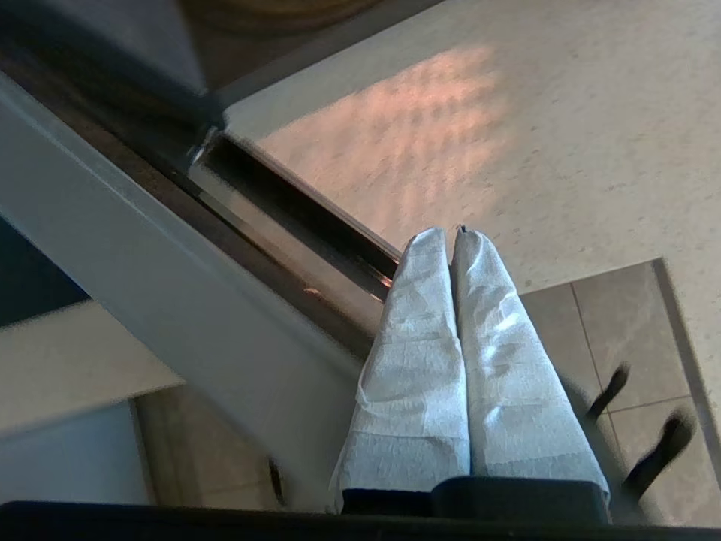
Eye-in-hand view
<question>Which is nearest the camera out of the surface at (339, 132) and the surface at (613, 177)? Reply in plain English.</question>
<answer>In the depth comparison of the surface at (339, 132) and the surface at (613, 177), the closer one is the surface at (613, 177).</answer>
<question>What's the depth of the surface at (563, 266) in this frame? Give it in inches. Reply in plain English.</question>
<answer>The picture puts the surface at (563, 266) at a depth of 13.5in.</answer>
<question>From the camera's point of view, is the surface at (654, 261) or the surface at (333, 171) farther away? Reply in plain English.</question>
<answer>Between the surface at (654, 261) and the surface at (333, 171), the one that lies farther from the camera is the surface at (333, 171).</answer>
